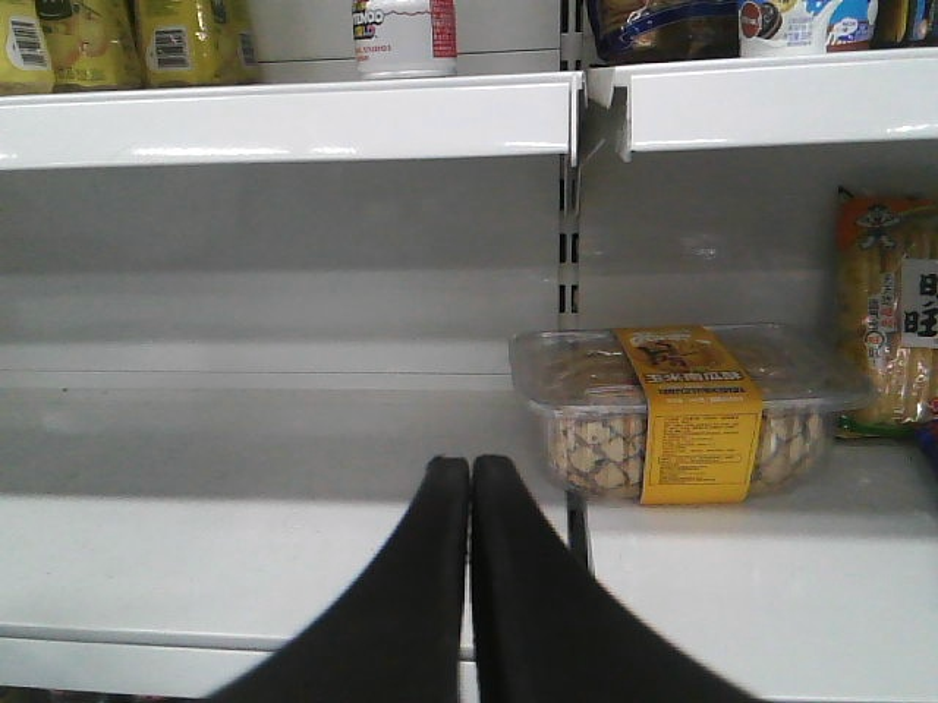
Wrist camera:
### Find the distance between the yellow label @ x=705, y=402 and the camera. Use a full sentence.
Looking through the camera, the yellow label @ x=705, y=402 is about 474 millimeters away.

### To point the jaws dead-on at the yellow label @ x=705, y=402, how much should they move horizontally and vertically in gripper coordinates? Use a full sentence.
In the end effector's frame, pointing the fingers straight at the yellow label @ x=705, y=402 calls for a shift of 158 millimeters to the right and 145 millimeters down.

